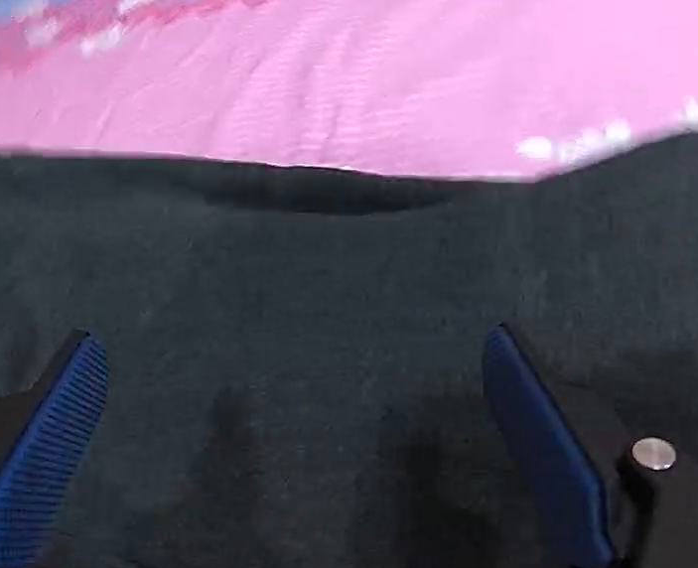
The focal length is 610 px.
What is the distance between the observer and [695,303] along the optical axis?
15.7 centimetres

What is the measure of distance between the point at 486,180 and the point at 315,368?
8.7cm

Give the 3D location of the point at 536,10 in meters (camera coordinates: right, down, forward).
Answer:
(0.098, -0.133, 0.274)

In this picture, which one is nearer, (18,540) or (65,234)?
(18,540)

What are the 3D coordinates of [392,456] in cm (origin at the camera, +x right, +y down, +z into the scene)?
(1.2, 4.7, 16.0)

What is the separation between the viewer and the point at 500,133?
232 mm

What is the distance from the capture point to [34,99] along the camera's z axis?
0.35 m

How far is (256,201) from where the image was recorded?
0.23 metres

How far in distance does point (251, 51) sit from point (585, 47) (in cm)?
17.7

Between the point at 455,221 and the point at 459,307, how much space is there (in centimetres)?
3.3

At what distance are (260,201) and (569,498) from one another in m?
0.17

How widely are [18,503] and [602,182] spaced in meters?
0.19

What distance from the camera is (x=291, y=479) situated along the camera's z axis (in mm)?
162

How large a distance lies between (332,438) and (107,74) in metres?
0.28

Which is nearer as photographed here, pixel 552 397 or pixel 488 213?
pixel 552 397

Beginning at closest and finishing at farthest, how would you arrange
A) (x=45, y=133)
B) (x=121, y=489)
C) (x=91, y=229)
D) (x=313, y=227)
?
(x=121, y=489) < (x=313, y=227) < (x=91, y=229) < (x=45, y=133)

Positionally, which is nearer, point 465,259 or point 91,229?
point 465,259

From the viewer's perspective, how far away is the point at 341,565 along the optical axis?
0.14m

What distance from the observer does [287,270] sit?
0.20 m

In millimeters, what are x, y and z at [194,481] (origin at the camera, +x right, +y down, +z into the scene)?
(-43, 59, 167)

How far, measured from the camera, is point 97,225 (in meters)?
0.24

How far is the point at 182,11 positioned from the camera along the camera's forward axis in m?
0.37

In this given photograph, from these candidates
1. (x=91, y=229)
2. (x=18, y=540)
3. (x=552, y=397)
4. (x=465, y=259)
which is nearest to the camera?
(x=18, y=540)
